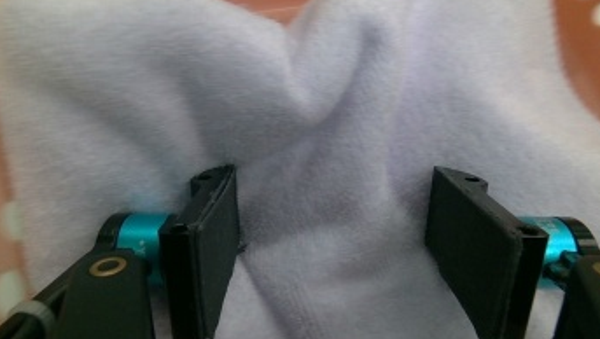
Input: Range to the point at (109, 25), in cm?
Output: 9.0 centimeters or so.
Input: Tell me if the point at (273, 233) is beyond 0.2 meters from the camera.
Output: nope
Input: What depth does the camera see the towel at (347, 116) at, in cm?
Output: I'd say 10.7 centimeters.
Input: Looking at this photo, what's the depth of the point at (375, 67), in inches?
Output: Maybe 4.1 inches.
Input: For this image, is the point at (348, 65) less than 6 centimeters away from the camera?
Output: nope
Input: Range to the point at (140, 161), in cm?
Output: 9.4 centimeters from the camera.
